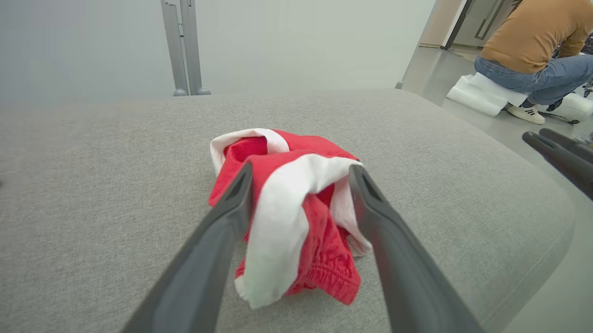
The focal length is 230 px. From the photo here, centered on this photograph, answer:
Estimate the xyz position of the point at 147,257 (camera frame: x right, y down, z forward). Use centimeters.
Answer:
(-12.3, 8.2, 18.2)

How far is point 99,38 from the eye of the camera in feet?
1.763

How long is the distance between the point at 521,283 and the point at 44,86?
39.51 inches

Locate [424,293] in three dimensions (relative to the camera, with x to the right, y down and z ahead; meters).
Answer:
(0.032, 0.034, 0.055)

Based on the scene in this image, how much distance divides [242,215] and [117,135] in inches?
11.78

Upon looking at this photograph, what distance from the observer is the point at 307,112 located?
413 mm

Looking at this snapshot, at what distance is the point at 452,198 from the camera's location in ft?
1.012

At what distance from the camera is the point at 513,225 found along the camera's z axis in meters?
0.302

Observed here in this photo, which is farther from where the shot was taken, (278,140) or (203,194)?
(203,194)

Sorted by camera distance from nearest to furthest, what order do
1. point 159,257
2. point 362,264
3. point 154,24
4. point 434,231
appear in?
point 159,257 < point 362,264 < point 434,231 < point 154,24

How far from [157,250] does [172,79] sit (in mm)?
632

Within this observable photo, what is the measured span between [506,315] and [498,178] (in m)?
0.236

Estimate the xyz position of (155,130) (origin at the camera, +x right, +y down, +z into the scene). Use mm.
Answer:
(-193, -39, 306)

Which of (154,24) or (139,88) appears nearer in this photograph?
(154,24)

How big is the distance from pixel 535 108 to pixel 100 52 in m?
2.583

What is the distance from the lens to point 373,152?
0.346 meters

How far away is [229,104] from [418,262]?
0.392m

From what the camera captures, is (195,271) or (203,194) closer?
(195,271)

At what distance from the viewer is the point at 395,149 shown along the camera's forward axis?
0.368 m

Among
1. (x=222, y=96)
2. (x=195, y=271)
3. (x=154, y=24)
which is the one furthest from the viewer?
(x=154, y=24)

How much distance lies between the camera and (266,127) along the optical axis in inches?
13.76

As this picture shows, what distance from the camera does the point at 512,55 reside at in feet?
4.448

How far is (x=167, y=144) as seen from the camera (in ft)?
0.943
